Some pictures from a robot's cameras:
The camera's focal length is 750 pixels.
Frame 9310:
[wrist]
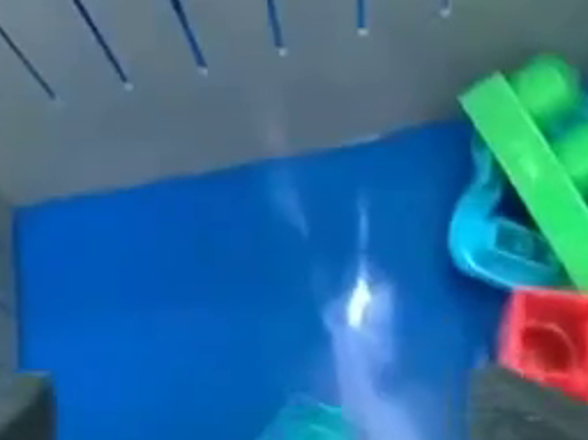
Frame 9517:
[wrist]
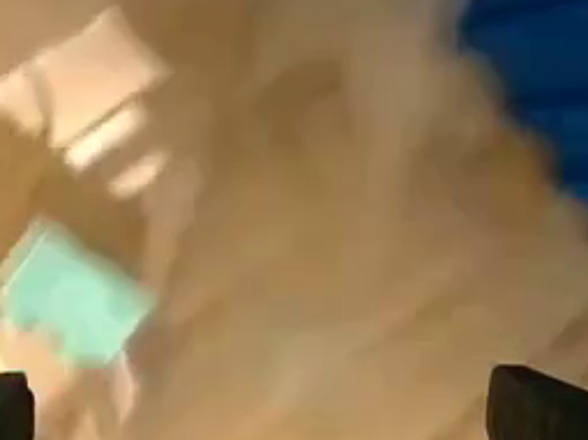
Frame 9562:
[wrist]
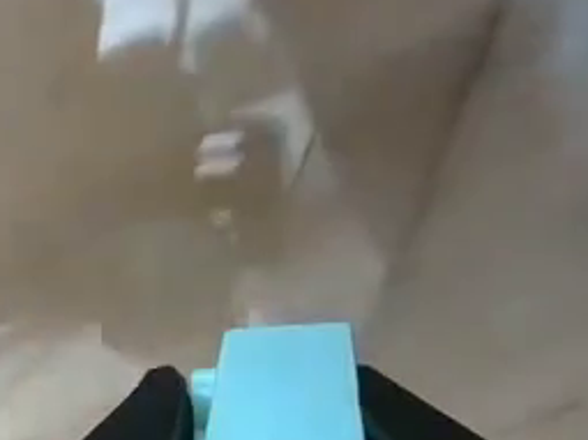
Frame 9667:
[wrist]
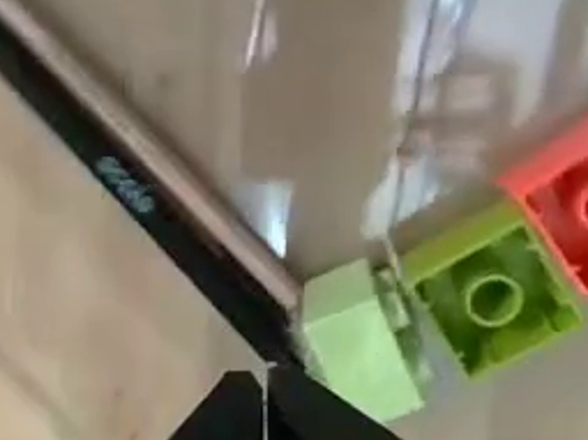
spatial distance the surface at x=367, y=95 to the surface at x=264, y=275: 56 mm
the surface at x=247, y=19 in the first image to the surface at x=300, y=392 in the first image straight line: 162 mm
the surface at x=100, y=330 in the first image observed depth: 357 mm
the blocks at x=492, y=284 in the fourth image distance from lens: 191 mm
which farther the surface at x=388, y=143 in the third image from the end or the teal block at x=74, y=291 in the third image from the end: The surface at x=388, y=143 in the third image from the end
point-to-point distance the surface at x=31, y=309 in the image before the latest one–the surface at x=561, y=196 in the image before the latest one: 113 mm
